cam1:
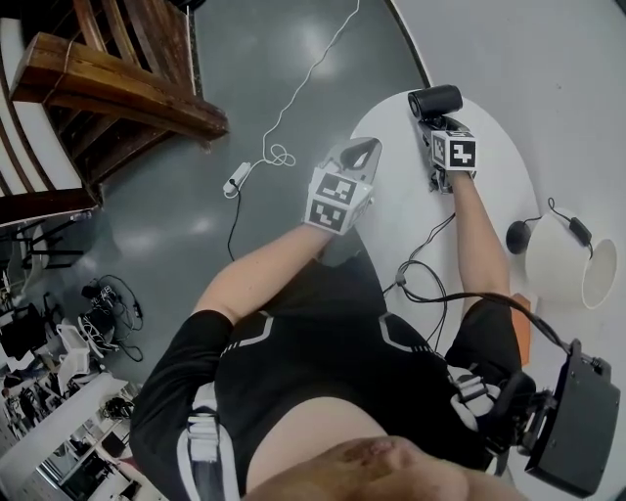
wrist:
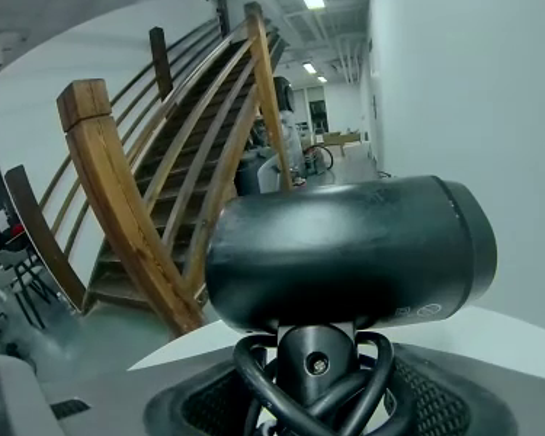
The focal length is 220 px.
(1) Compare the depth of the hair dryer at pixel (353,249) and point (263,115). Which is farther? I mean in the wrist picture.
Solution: Point (263,115)
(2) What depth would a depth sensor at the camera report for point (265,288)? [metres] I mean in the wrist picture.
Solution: 0.088m
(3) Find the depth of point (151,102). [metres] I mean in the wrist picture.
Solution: 2.534m
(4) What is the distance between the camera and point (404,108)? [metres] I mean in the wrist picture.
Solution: 1.113m
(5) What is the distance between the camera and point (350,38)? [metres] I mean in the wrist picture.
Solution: 2.885m
